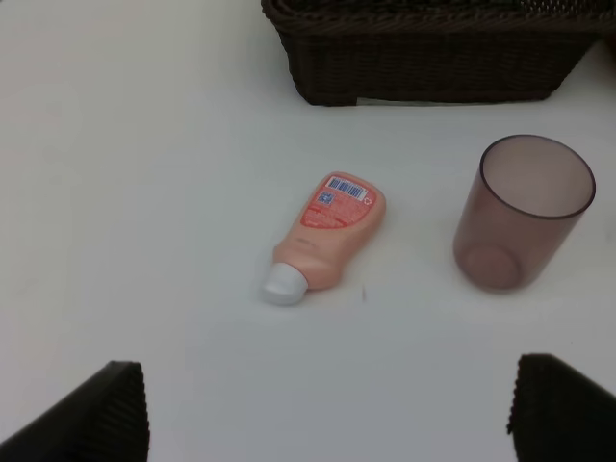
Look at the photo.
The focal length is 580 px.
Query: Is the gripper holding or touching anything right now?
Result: No, the gripper is open and isn't holding anything.
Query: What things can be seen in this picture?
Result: There is a small bottle with a white cap, a translucent cup, a dark woven basket, a white tabletop and two dark gripper tips.
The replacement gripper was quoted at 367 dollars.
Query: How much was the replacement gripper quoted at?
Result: 367 dollars
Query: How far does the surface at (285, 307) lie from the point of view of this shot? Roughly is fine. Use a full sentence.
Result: In this image, the depth of the surface at (285, 307) is roughly 16in.
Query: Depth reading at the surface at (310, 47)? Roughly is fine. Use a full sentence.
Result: The depth of the surface at (310, 47) is 18in.
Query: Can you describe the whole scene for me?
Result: A small pinkish-orange bottle with a white cap lies on its side on a white surface, with a translucent brownish-pink cup standing to its right. Part of a dark woven basket shows at the top, and two dark gripper fingertips reach in at the bottom corners.
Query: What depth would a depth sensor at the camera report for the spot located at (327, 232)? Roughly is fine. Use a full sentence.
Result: The depth of the spot located at (327, 232) is 16in.
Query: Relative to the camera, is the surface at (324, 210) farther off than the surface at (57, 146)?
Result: no
